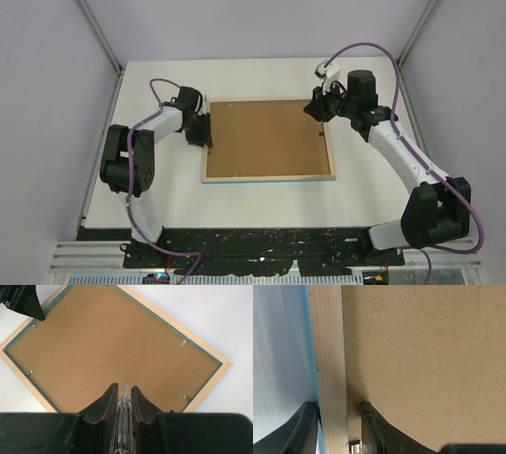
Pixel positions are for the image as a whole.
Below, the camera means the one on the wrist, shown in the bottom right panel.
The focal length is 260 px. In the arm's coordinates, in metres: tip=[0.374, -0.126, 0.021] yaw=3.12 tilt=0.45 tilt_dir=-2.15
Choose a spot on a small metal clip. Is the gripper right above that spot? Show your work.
Small metal clip: pixel (355, 446)
Going straight down, the gripper lands at: (338, 408)
Gap right in the image ≈ 0.010 m
Gap up in the image ≈ -0.031 m
Image right, in the arm's axes = (cos(yaw), sin(yaw)) = (cos(3.12), sin(3.12)) = (-1.000, 0.022)
Image up, in the arm's axes = (-sin(yaw), cos(yaw)) = (-0.022, -1.000)
Move = gap right * image right + gap up * image up = 0.010 * (-1.000, 0.022) + (-0.031) * (-0.022, -1.000) = (-0.009, 0.031) m
Target = tip + move = (0.374, -0.126) + (-0.009, 0.031) = (0.365, -0.095) m
Distance to move = sqrt((-0.009)^2 + 0.031^2) = 0.032 m
Lined up (within 0.02 m)? 0.032 >= 0.02, so no
